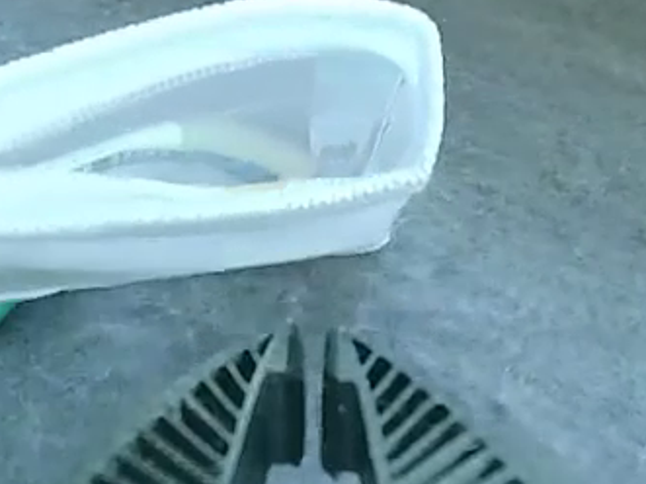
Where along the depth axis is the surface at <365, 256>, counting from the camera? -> 34.0 cm or so.
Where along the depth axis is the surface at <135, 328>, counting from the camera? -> 32.3 cm or so.
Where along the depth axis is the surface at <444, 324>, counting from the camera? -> 32.2 cm or so.
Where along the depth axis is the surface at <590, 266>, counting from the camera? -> 33.7 cm or so.
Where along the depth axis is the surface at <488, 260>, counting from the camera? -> 33.9 cm or so.
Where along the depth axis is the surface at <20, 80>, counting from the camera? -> 13.1 cm or so.
